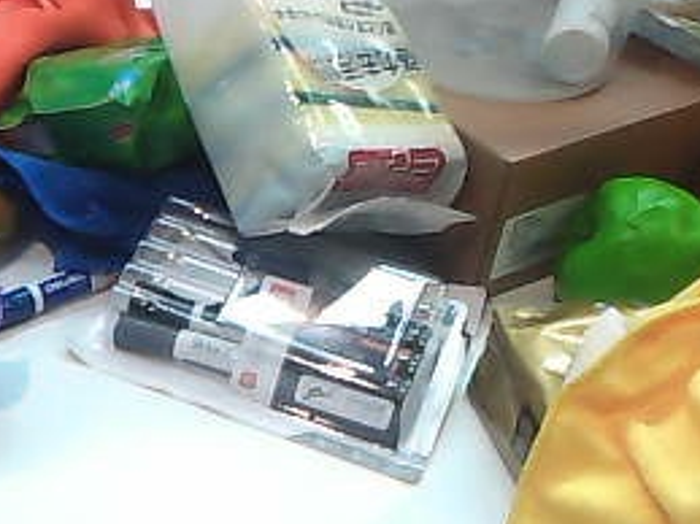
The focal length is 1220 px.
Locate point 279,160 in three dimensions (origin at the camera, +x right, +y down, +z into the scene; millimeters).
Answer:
(-32, -46, 562)

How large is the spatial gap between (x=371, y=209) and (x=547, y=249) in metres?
0.12

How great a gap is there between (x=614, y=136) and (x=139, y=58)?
0.810 feet

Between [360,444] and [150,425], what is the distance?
0.10m

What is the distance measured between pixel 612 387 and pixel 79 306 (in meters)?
0.26

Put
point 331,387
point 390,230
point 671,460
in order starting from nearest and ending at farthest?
point 671,460 → point 331,387 → point 390,230

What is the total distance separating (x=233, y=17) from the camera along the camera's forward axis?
1.880ft

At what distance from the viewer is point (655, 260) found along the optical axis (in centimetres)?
60.9

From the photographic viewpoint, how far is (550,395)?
536 mm

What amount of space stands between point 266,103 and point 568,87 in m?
0.18

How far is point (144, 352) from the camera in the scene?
583 mm

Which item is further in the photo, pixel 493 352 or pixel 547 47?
pixel 547 47

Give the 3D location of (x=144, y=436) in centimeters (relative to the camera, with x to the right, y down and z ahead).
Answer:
(-9.2, 7.8, 54.6)

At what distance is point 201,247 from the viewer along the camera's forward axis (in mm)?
605

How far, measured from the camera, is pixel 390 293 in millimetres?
602

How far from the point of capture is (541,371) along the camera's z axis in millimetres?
546

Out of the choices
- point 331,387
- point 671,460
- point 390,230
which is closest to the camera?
point 671,460

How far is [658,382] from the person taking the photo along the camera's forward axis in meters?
0.50

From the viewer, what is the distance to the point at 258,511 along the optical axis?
523 millimetres

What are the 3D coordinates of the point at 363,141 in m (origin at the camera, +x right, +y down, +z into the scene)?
(0.006, -0.055, 0.568)

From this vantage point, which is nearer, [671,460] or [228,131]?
[671,460]
